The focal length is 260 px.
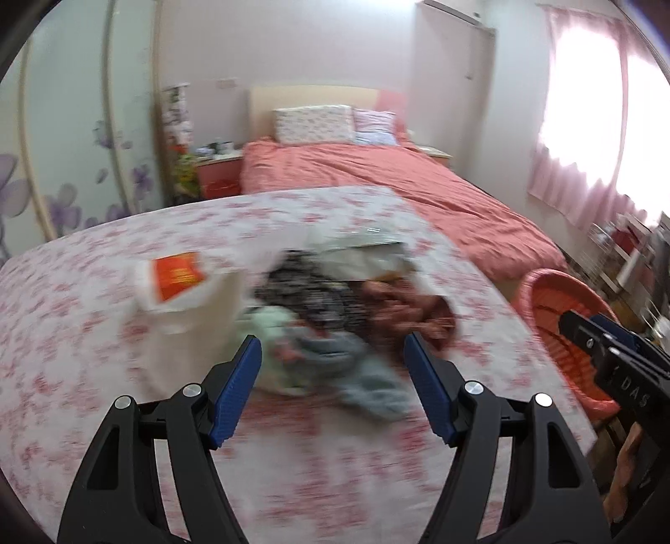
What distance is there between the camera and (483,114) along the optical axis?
2.35 m

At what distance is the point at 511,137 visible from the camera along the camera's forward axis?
6.898 ft

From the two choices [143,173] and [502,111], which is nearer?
[143,173]

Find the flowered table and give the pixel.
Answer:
(83, 334)

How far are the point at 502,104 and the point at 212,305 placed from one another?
340.3cm

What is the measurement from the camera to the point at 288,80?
185.9 cm

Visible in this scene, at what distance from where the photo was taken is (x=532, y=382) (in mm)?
182

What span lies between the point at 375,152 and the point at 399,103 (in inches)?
34.34

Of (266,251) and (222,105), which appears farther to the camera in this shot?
(222,105)

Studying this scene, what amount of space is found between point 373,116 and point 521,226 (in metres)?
1.74

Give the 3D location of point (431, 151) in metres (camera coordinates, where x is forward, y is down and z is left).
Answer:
(2.314, -1.242, -0.997)

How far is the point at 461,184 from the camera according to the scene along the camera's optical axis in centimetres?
148.5

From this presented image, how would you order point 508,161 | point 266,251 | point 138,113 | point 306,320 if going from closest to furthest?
point 306,320 → point 266,251 → point 138,113 → point 508,161

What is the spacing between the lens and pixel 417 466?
13.7cm

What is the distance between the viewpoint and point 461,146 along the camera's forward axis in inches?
106.40

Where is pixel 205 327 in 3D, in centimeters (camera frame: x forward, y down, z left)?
(16.7, 3.9, 9.2)

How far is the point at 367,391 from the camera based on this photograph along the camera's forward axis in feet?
0.57

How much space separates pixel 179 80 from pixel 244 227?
2.39 metres
